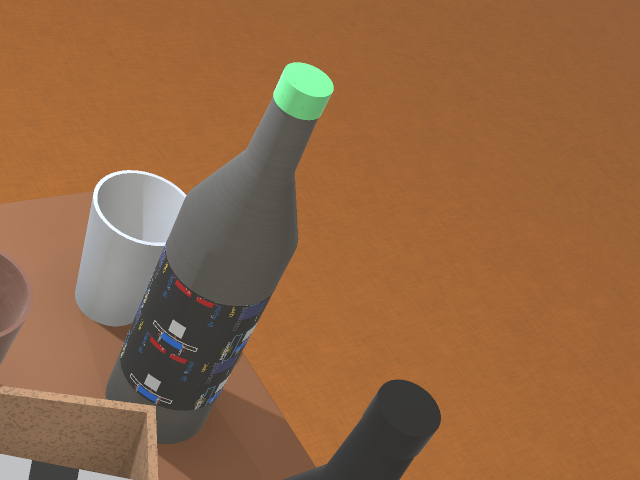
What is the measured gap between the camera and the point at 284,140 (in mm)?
649

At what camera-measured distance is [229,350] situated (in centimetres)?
74.5

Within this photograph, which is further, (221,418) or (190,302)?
(221,418)

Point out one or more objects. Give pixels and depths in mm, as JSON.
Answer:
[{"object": "cup", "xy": [120, 255], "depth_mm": 799}]

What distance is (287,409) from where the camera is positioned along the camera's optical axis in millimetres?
1728

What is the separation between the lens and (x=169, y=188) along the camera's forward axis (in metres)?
0.84

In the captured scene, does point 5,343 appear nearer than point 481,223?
Yes

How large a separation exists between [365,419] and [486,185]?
1912 mm

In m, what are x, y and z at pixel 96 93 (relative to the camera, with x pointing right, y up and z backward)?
(-0.409, 0.268, -2.088)

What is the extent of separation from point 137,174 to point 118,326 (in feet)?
0.39

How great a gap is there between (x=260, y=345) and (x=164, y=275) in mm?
1091

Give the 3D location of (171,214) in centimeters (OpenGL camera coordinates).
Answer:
(-11.1, 1.9, -84.9)

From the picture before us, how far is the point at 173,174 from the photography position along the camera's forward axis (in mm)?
2011

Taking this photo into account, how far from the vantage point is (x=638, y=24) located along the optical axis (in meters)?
3.24

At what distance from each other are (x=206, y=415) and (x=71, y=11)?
159.4cm

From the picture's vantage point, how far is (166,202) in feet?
2.78

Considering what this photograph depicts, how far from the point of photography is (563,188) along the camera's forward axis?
8.112 ft

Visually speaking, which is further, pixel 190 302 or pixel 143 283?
pixel 143 283
